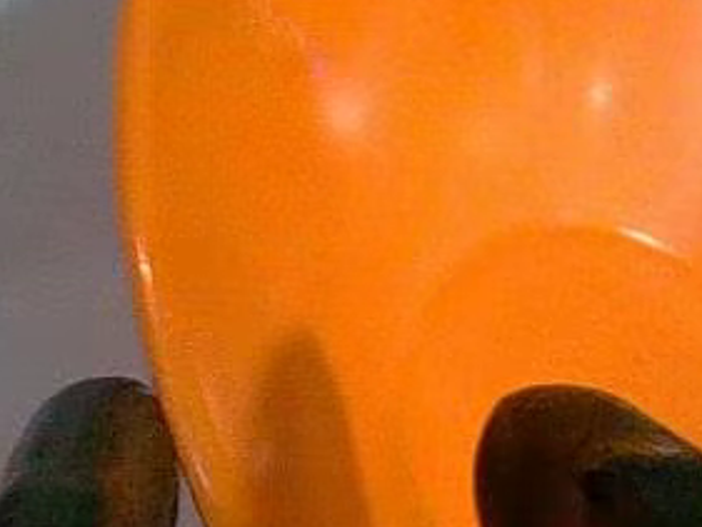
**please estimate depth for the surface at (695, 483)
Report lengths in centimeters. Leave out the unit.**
7.7

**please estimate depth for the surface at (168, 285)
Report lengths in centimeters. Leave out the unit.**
9.7

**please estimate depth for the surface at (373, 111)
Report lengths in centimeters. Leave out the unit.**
15.3

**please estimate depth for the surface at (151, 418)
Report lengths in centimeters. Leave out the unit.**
8.7

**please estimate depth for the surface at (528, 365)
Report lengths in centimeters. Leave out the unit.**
16.8

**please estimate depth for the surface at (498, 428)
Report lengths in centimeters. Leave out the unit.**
10.0

